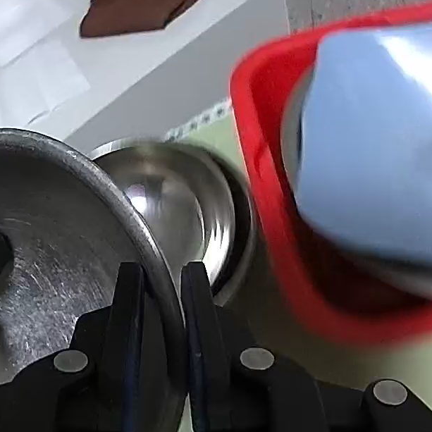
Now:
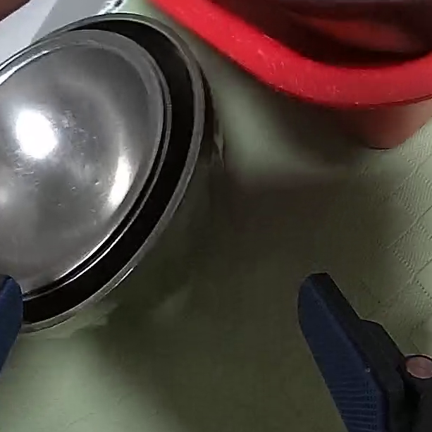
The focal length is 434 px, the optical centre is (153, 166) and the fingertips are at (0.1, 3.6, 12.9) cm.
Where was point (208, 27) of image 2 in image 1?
[271, 230]
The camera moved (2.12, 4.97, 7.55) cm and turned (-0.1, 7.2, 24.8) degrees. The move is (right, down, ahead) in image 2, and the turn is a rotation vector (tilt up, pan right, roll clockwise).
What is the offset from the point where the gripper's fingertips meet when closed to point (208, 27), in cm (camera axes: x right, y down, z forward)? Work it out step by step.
Same point in image 1: (271, 230)
Lens distortion: small
Without the rotation = (271, 230) rotated by (0.1, -7.2, -24.8) degrees = (231, 185)
Disparity in y = 185 - 27 = 158 px
Pixels from centre = 185 - 166 = 19 px
Depth = (focal length * move down - pixels from centre * move ahead) / disparity = (434 * 4.97 - 19 * 7.55) / 158 = (2156.98 - 143.45) / 158 = 2013.53 / 158 = 12.7 cm
Right of the camera: about 1.7 cm
Down from the camera: about -4.3 cm
From the fingertips = (right, down, depth) - fingertips = (1.7, -4.3, 12.7) - (0.1, 3.6, 12.9) = (1.6, -7.9, -0.2) cm
Would the fingertips close on that exact spot? no
